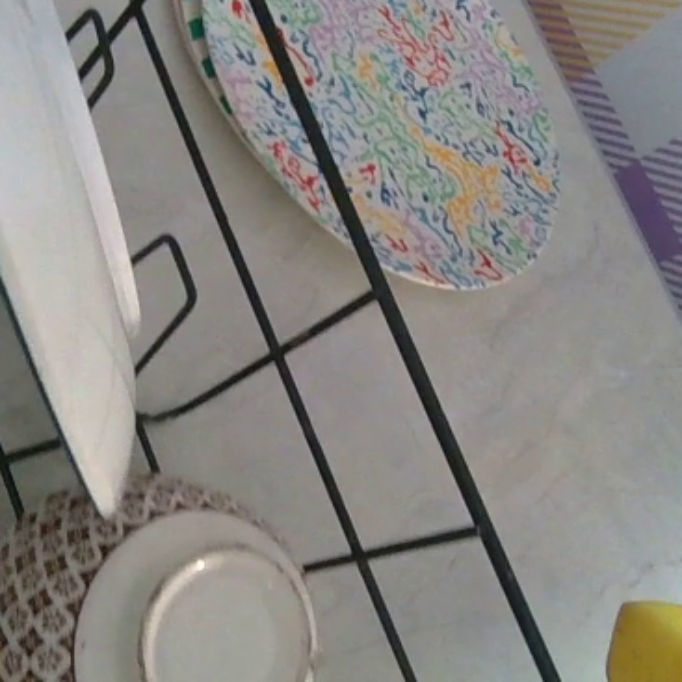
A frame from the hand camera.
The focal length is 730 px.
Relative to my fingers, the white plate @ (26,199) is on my left.
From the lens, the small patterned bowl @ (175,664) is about 18.8 cm away.
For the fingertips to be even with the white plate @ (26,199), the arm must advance 5.2 cm.
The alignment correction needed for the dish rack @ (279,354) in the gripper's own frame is 0.6 cm left and 3.6 cm down.
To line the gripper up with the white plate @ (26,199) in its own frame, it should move 4.5 cm left and 4.5 cm up.
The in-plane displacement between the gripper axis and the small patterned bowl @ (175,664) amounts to 3.1 cm left and 7.9 cm down.
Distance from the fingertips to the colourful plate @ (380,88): 37.9 cm.
